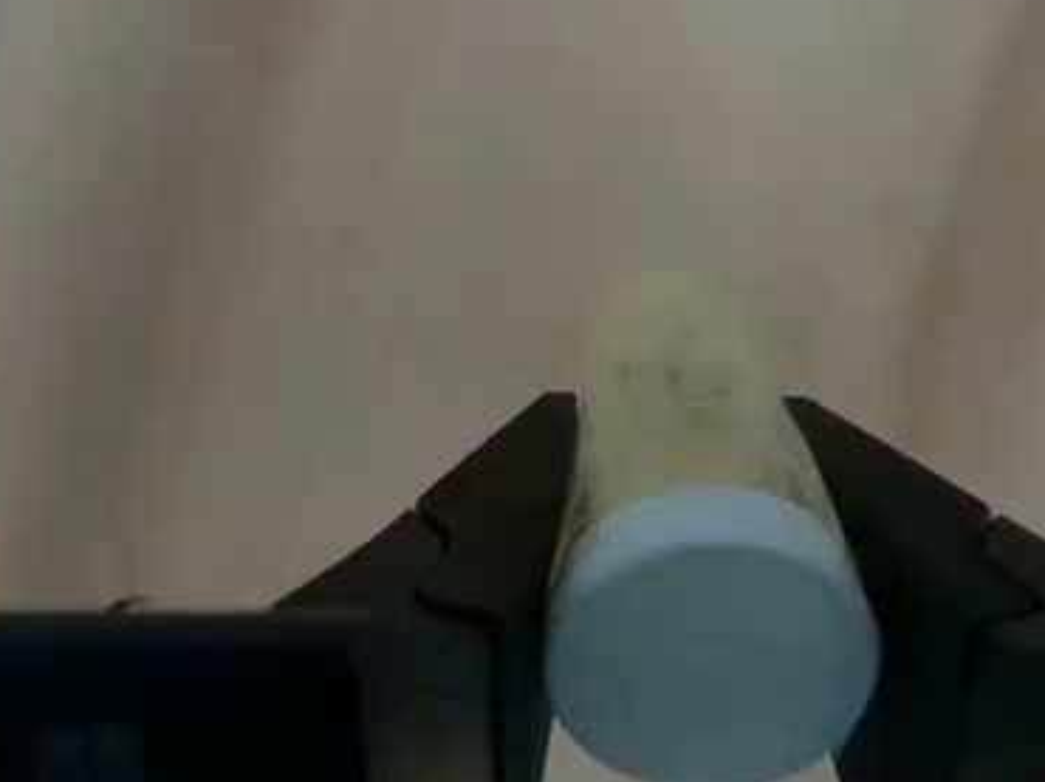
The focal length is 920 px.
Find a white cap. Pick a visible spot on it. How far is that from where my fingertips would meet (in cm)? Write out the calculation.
Where the fingertips would meet: at (687, 450), depth ≈ 11.0 cm
White cap: at (713, 639), depth ≈ 6.5 cm
Ahead = object depth − fingertip depth = 6.5 − 11.0 = -4.5 cm
Right of the fingertips ≈ -0.2 cm
Down from the fingertips ≈ 0.6 cm
Total distance = √(ahead² + right² + down²) = √((-4.5)² + (-0.2)² + 0.6²) = 4.5 cm
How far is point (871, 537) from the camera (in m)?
0.075
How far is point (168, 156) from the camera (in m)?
0.146
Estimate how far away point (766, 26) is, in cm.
14.9
